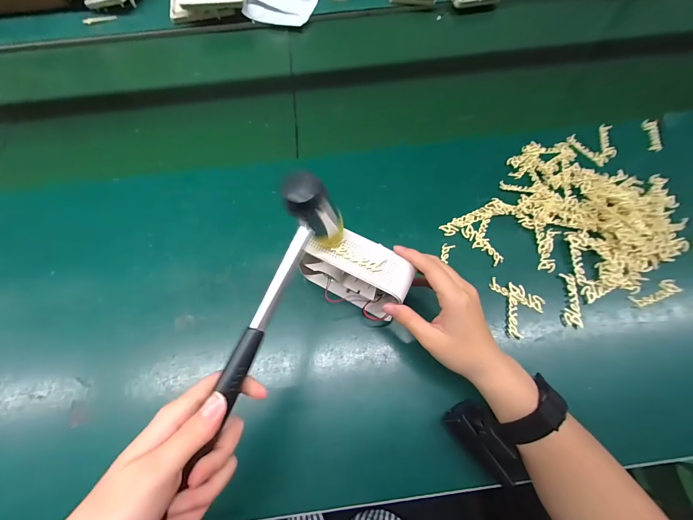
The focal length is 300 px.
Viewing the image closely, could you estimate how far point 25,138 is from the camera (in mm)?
510

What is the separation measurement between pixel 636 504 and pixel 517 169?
1.269 feet

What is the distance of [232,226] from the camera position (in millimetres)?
416

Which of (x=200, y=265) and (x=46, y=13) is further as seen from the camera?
(x=46, y=13)

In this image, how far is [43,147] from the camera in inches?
19.79

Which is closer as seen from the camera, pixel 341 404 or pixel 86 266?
pixel 341 404

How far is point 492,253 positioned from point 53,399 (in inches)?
21.37

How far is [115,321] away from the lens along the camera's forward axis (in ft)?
1.201

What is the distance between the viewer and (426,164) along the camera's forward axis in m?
0.453

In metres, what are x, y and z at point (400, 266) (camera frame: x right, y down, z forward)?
(0.051, 0.007, 0.282)

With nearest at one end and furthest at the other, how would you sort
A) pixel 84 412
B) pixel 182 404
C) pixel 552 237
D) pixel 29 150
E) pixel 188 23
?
1. pixel 182 404
2. pixel 84 412
3. pixel 552 237
4. pixel 29 150
5. pixel 188 23

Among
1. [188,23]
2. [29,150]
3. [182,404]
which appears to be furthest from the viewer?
[188,23]

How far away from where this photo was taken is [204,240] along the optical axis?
407 millimetres

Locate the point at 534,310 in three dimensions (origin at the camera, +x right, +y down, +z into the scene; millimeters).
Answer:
(226, 61, 357)

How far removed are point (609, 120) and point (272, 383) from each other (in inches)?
25.66

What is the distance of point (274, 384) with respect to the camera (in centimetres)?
33.2

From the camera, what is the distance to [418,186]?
438 millimetres

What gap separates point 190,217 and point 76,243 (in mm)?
151

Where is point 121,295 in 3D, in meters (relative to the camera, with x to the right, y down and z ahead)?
(-0.289, 0.045, 0.381)

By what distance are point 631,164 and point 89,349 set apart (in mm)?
760

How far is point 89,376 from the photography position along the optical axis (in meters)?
0.342

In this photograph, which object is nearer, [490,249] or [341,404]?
[341,404]

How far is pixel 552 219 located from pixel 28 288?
690 mm
